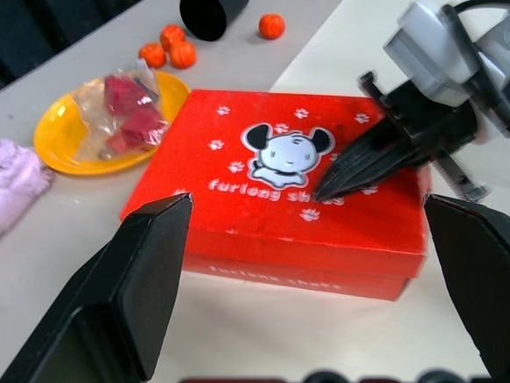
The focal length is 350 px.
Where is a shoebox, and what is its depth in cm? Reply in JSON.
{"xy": [290, 188], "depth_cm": 24.7}
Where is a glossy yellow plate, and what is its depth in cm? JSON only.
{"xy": [61, 135], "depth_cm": 41.4}
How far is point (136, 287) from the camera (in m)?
0.063
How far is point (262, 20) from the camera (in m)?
0.534
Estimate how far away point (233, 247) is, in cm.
24.1
